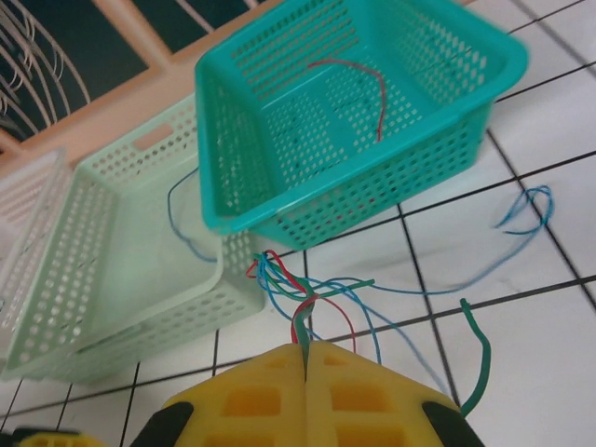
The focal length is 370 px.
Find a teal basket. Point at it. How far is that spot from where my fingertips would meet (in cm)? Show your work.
Where the fingertips would meet: at (305, 363), depth ≈ 9.3 cm
Teal basket: at (296, 169), depth ≈ 44.0 cm
Forward = object depth - fingertip depth = 44.0 - 9.3 = 34.7 cm
Right of the fingertips ≈ -0.3 cm
Down from the fingertips ≈ -10.3 cm
Straight-line distance = √(forward² + right² + down²) = √(34.7² + (-0.3)² + (-10.3)²) = 36.2 cm
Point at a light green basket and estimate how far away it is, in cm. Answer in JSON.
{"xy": [123, 292], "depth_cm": 45.9}
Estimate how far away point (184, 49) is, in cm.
54.2
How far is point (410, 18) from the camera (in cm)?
37.3
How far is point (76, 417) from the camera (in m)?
0.38
